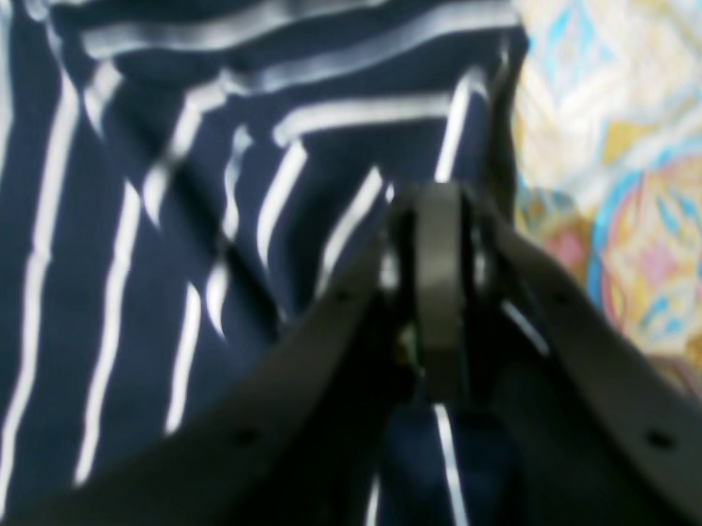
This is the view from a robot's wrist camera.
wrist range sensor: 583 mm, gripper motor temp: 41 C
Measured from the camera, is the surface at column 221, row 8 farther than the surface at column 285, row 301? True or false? true
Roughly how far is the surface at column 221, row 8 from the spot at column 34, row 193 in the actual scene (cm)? Around 9.2 cm, point to point.
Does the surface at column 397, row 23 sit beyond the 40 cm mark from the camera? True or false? false
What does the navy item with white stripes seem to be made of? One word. Fabric
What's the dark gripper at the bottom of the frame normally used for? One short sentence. It's used to grasp and hold objects.
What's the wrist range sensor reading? 583 mm
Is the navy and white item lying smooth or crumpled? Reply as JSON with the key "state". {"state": "crumpled"}
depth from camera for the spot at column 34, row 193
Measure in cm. The camera is 20.3 cm from the spot at column 34, row 193.
